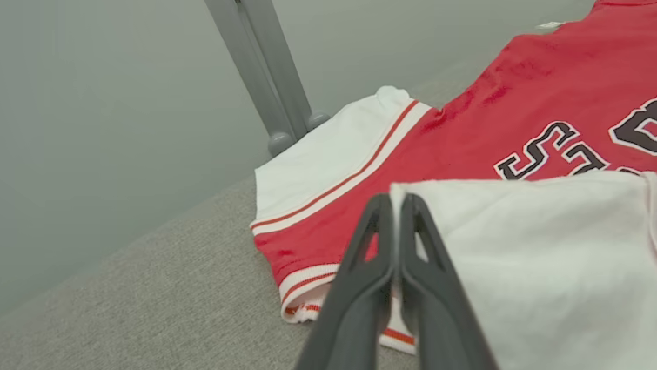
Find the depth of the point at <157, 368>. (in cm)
22.8 cm.
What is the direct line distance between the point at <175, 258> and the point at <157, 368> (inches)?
3.5 in.
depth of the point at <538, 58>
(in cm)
33.2 cm.
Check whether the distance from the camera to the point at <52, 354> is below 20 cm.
No.
